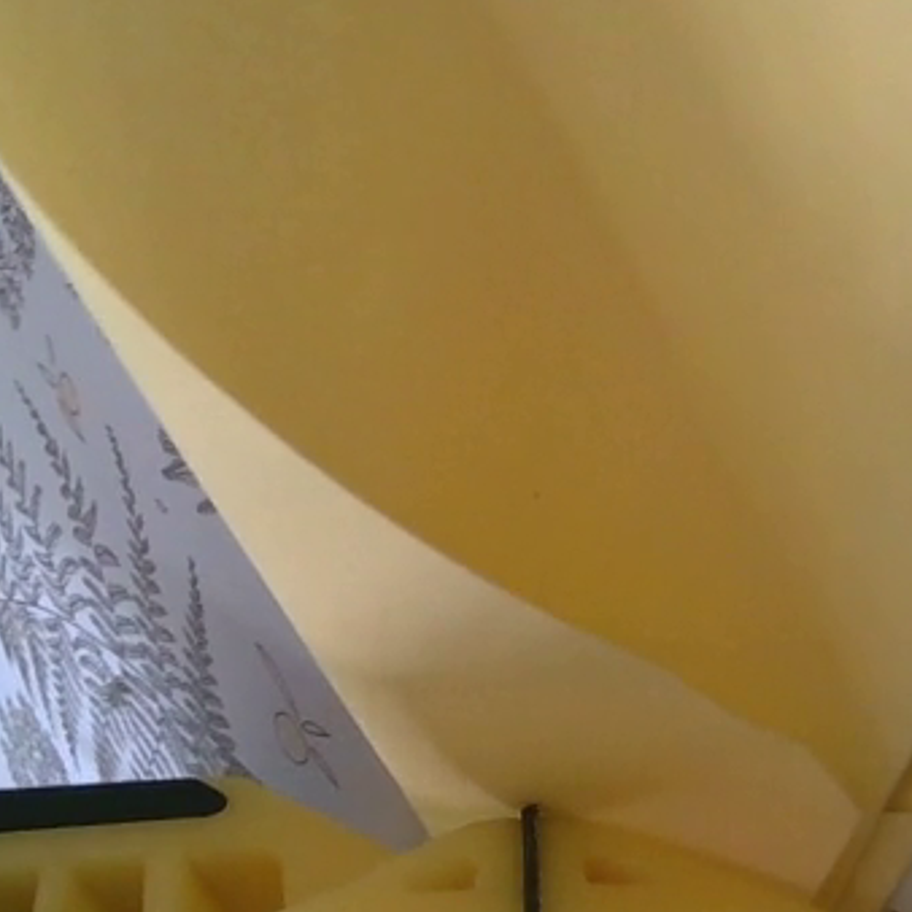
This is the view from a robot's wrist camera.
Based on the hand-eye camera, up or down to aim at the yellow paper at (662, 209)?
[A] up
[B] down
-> A
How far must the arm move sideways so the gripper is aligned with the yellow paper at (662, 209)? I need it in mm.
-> Right 8 millimetres.
